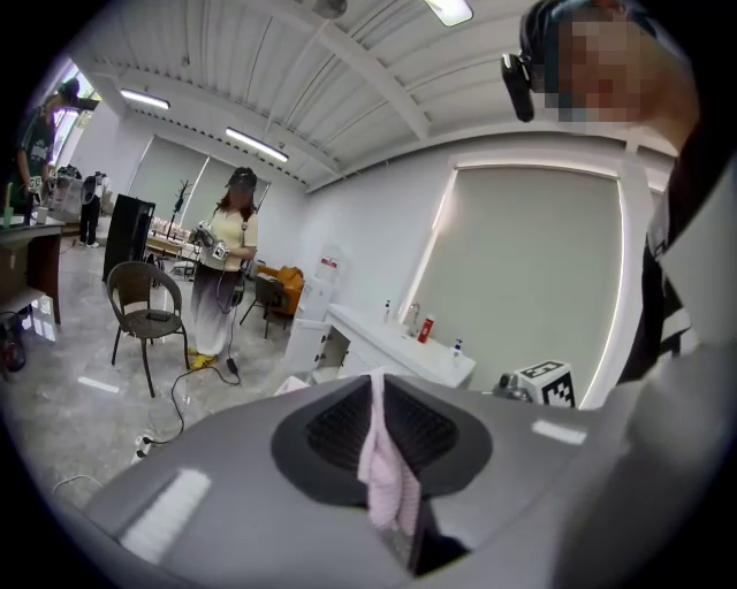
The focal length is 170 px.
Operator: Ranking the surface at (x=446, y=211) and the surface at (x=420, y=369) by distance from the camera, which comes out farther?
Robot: The surface at (x=446, y=211).
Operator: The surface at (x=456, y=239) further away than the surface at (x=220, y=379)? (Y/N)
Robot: Y.
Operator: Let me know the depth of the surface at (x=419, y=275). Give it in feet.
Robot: Roughly 5.1 feet.
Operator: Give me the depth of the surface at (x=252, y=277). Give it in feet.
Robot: Roughly 12.4 feet.
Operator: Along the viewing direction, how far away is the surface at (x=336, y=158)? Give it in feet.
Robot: Roughly 8.3 feet.
